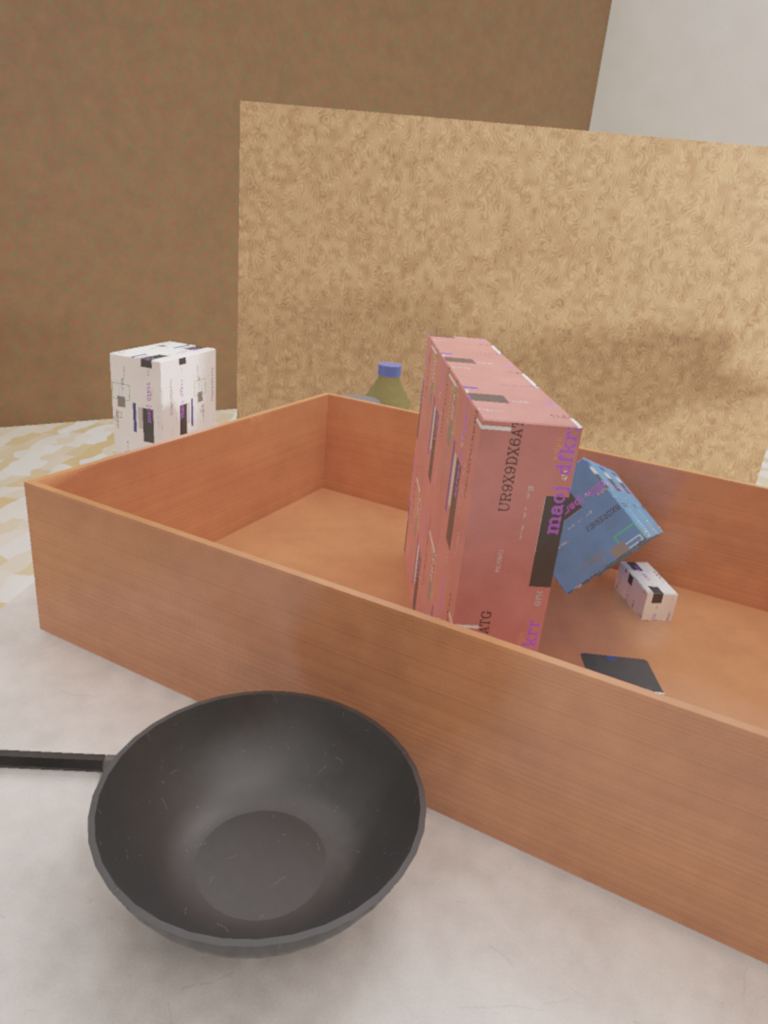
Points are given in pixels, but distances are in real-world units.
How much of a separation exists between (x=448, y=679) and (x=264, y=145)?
0.93 metres

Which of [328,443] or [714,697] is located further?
[328,443]

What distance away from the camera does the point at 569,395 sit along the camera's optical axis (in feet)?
3.66

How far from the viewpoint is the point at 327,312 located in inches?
43.63

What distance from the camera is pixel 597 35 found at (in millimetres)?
4033

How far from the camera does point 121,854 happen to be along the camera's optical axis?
32.9 centimetres

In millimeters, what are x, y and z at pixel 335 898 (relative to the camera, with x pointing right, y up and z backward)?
(-24, -188, -343)

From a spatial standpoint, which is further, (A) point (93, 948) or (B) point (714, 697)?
(B) point (714, 697)

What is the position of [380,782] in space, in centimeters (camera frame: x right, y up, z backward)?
(-0.2, -14.8, -38.5)

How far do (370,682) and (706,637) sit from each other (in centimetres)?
35.8

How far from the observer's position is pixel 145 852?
0.35m

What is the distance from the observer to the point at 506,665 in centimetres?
35.5

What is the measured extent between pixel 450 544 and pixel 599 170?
0.80m

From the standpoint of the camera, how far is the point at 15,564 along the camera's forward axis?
187.2 cm

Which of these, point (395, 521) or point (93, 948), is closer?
point (93, 948)

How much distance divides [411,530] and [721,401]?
689mm

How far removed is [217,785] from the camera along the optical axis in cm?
39.6
